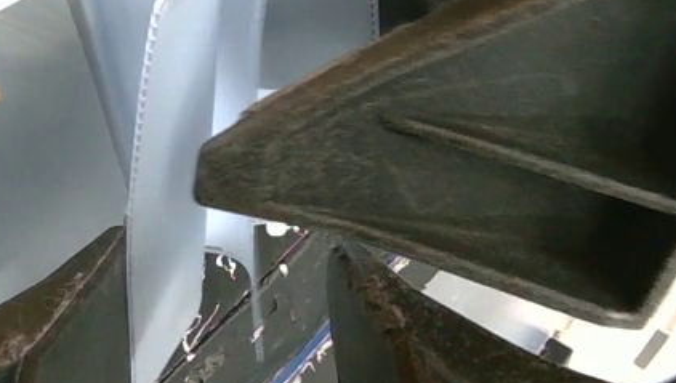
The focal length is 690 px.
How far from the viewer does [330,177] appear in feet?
0.40

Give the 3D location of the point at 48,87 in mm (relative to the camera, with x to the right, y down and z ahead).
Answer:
(-60, -22, 136)

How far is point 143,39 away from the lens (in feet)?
0.46

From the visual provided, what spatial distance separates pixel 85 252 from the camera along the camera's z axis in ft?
0.39

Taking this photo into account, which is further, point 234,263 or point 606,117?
point 234,263

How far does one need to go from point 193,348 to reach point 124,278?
120 millimetres

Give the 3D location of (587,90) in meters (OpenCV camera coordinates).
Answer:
(0.040, -0.017, 0.118)

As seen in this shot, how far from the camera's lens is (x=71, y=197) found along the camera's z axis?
15.2 cm

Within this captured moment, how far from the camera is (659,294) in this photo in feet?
0.41

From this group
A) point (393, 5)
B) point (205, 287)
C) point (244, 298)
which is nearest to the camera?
point (393, 5)

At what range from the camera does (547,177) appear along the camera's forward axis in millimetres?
126

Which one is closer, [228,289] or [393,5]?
[393,5]

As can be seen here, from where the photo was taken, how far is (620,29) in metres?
0.11

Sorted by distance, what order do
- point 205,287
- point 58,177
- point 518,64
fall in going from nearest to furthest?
point 518,64
point 58,177
point 205,287

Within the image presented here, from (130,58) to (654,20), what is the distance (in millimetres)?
98

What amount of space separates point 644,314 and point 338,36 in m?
0.09

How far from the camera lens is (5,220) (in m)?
0.14

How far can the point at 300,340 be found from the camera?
0.30 metres

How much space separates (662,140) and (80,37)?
0.11m

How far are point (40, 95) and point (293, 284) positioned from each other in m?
0.16

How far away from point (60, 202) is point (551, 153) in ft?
0.34

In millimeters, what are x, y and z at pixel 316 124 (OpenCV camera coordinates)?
(-4, -11, 115)

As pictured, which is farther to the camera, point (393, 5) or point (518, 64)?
point (393, 5)
